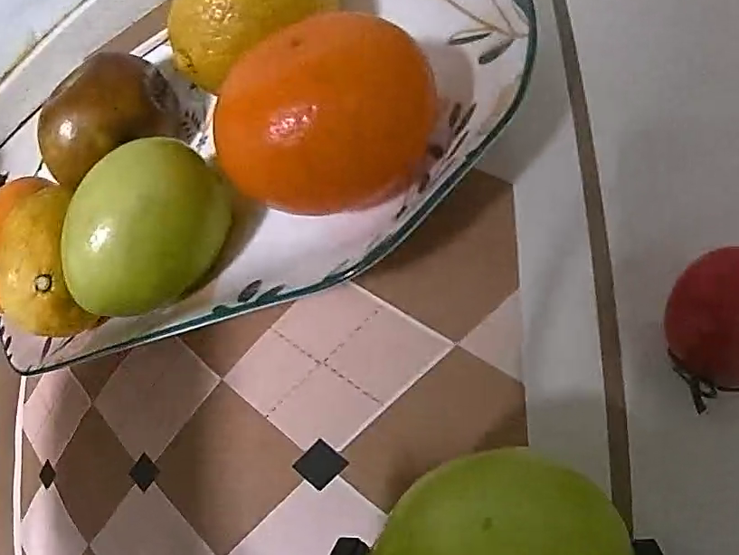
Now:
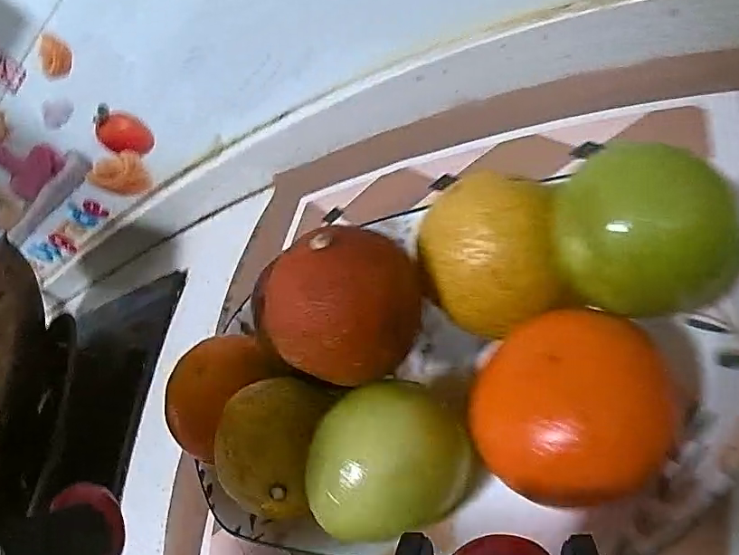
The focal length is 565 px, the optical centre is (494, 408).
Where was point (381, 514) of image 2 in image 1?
[130, 262]
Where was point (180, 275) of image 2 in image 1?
[0, 179]
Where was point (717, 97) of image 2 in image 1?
out of view
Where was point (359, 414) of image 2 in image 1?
[100, 167]
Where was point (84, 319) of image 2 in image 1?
out of view
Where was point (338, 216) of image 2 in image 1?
hidden
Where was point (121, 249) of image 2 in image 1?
out of view
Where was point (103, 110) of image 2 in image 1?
out of view
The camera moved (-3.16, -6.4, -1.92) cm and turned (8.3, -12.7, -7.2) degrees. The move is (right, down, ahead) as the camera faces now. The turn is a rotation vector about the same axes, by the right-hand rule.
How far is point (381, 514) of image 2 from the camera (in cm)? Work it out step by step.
In image 1: (130, 262)
Lens distortion: too large to triangulate
Estimated depth ≈ 17.4 cm
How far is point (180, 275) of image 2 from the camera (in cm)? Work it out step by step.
In image 1: (0, 179)
Lens distortion: too large to triangulate
Estimated depth ≈ 40.4 cm
